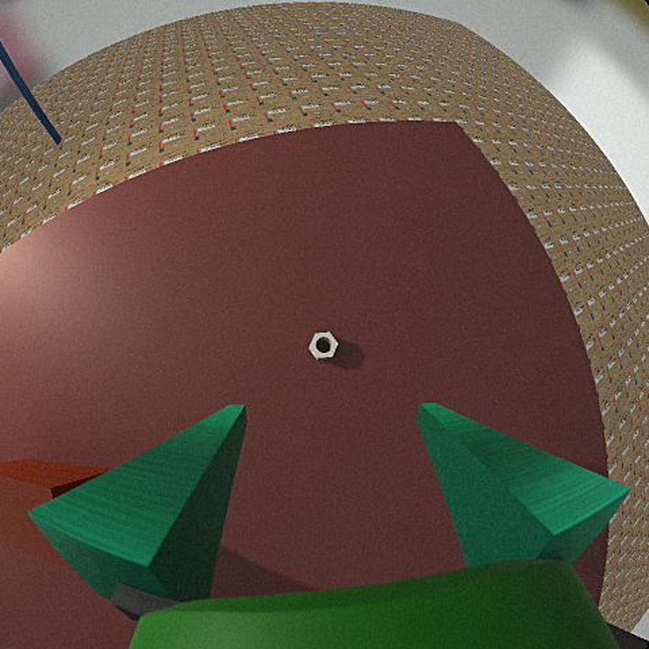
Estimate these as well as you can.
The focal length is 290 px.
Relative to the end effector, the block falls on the left.
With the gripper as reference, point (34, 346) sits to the left.
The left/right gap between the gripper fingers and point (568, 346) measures 0.245 metres to the right.
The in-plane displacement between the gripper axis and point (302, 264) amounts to 0.015 metres to the left and 0.052 metres up.
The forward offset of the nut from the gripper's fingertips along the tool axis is 0.083 metres.
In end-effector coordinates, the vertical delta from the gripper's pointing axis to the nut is 0.005 metres up.
